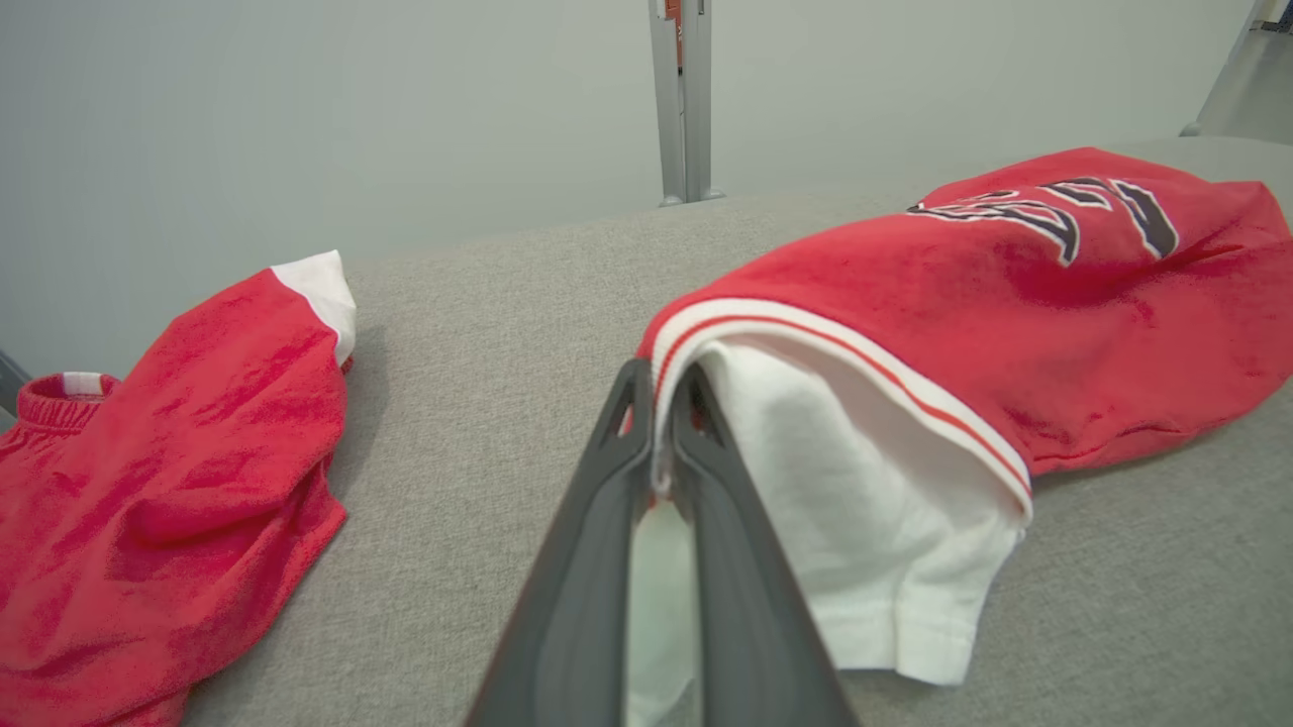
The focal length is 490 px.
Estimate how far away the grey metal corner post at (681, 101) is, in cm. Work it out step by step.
Actual size ≈ 7.1 cm
Edge pixels: (657, 103), (709, 100)
Apparent size = √((709 − 657)² + (103 − 100)²) = 52 px
Depth = focal length × actual size ÷ apparent size = 490 × 7.1 ÷ 52 = 66.9 cm
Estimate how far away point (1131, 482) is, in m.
0.18
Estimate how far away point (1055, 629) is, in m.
0.15
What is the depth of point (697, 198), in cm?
73.7
